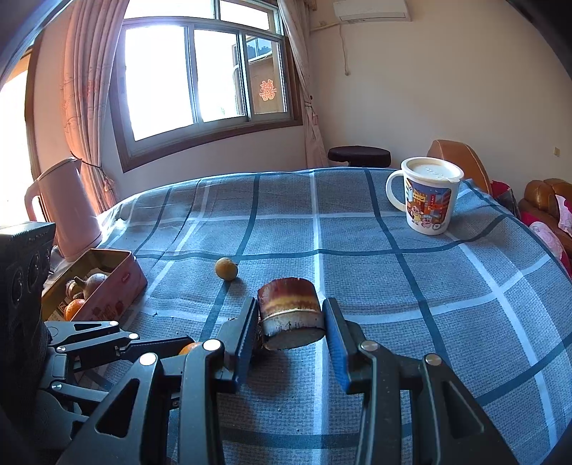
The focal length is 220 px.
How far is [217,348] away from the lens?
7.5 cm

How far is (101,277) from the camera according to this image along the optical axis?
0.642 feet

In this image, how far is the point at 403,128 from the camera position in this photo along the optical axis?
5.888 ft

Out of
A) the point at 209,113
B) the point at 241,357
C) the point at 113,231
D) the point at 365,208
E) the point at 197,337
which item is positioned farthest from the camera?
the point at 209,113

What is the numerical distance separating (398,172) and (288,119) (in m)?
2.099

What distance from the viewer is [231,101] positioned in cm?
148.4

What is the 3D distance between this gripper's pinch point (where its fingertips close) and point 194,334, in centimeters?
11.3

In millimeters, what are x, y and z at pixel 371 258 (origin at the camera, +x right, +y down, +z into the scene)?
(101, 15, 254)

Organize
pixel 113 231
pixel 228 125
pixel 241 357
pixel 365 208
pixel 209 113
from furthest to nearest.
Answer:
pixel 228 125 → pixel 209 113 → pixel 113 231 → pixel 365 208 → pixel 241 357

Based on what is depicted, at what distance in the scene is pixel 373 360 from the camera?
2.68 inches

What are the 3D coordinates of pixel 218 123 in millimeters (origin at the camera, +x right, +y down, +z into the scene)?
(-527, -923, 1412)

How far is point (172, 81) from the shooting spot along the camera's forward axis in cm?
100.6

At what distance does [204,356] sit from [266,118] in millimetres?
2133

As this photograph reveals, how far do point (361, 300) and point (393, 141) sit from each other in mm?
2323

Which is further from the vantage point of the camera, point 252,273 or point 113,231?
point 113,231

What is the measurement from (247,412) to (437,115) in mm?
2459

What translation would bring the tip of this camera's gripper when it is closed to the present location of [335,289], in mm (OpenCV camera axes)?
(45, 6, 83)

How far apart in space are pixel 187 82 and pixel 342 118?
1689mm

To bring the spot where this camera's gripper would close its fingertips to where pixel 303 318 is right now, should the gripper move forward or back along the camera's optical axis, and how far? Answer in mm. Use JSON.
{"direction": "back", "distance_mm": 28}

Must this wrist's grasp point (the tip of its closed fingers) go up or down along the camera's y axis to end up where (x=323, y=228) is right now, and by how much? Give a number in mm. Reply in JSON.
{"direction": "up", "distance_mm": 63}

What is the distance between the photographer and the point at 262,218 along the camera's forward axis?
363mm

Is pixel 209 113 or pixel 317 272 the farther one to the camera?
pixel 209 113

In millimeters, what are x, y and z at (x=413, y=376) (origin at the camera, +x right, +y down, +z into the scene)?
(45, 47, 60)

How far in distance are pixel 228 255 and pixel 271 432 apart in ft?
0.741

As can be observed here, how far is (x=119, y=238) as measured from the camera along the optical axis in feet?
1.218

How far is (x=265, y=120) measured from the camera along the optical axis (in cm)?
178.9
